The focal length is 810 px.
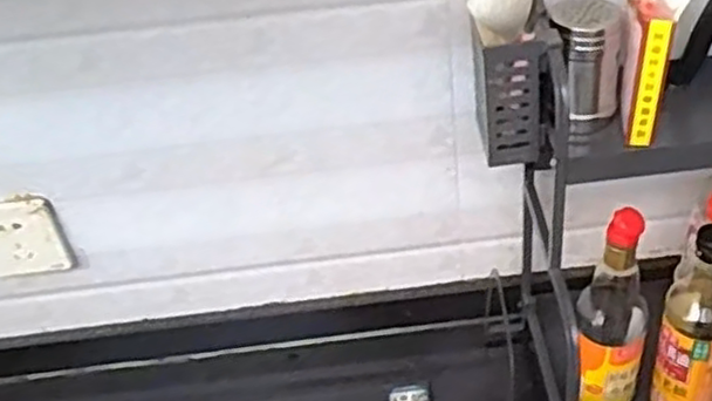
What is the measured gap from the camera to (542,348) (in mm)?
892

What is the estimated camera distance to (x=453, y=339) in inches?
38.01

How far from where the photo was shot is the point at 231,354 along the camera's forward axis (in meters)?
0.979

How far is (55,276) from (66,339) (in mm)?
102

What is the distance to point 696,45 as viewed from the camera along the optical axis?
2.324 ft

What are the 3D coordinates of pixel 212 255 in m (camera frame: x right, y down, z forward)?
(-0.153, 0.059, 0.897)

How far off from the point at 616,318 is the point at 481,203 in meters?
0.195

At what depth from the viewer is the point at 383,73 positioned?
0.764 meters

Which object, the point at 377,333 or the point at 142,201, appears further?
the point at 377,333

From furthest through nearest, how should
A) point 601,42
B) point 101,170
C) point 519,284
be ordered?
1. point 519,284
2. point 101,170
3. point 601,42

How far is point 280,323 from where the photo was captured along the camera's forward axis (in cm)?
96.4

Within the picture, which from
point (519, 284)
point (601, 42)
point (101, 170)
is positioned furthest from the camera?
point (519, 284)

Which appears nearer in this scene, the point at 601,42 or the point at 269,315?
the point at 601,42

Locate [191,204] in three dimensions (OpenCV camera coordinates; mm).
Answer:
(-164, 4, 840)

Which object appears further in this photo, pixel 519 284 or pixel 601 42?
pixel 519 284

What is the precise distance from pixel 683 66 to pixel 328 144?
35.0 centimetres

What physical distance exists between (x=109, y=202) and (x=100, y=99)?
0.114 m

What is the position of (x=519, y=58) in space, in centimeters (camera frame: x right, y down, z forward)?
(13.3, -11.5, 64.3)

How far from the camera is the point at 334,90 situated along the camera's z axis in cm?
77.5

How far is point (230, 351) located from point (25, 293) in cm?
23.1

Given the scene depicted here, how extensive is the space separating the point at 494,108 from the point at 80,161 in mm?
411

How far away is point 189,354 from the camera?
3.208ft

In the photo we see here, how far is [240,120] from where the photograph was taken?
786 millimetres
